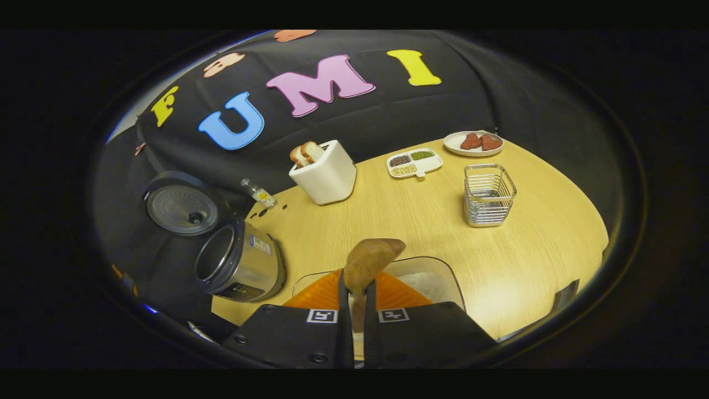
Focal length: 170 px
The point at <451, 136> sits 46.3cm from the camera.
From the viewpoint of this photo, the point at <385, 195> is 43.5cm away.
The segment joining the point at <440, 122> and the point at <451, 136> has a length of 19.0cm.
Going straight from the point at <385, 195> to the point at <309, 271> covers 28.6cm.
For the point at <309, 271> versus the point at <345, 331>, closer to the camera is the point at <345, 331>.
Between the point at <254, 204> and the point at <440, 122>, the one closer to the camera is the point at <440, 122>.
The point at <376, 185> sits 48.3cm from the camera.
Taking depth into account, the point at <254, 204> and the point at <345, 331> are 101.2cm apart.
